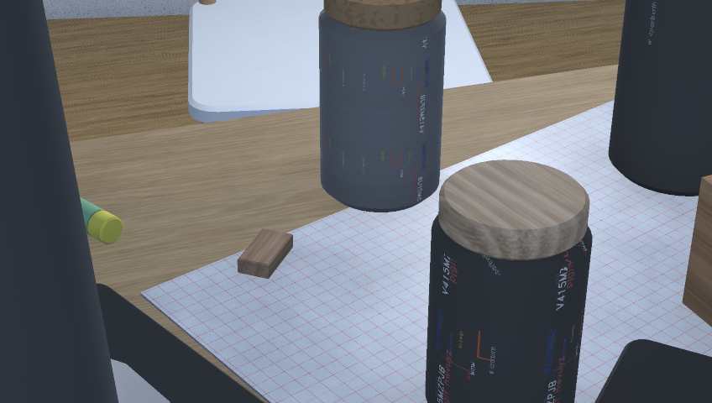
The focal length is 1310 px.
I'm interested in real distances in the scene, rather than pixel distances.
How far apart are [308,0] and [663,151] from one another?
1444 mm

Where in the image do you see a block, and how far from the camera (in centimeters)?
(265, 253), 71.8 centimeters

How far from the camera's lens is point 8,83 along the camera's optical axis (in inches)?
10.92

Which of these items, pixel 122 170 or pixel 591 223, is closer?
pixel 591 223

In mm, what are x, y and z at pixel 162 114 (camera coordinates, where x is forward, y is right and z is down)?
(2830, -417, -187)

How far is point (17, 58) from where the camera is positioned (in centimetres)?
27.7

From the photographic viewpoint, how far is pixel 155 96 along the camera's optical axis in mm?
2905

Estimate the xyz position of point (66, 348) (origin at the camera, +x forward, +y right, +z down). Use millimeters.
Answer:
(313, -69, 35)

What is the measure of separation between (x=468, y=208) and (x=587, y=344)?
0.148 metres

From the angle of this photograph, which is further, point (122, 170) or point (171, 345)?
point (122, 170)

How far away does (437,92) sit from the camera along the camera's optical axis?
29.55 inches

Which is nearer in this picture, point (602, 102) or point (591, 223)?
point (591, 223)

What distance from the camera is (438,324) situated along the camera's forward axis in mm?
580

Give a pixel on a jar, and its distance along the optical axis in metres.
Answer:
(507, 285), 0.547 metres

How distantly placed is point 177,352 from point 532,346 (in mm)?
184

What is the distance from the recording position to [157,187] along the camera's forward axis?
2.639 ft

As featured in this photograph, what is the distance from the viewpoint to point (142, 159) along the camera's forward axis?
2.740ft

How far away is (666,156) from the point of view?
778 mm

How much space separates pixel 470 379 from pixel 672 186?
0.266 metres
